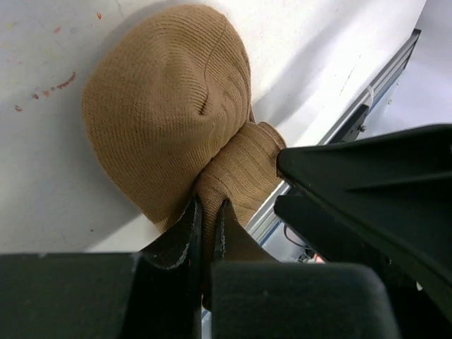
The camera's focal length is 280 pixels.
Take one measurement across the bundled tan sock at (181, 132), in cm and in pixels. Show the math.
Real size ≈ 7.3 cm
Opposite edges: (115, 181), (250, 81)
Size in the image = √((250 - 115)² + (181 - 81)²) = 168 px
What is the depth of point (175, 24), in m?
0.09
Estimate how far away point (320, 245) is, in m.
0.16
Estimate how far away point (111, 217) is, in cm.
12.4
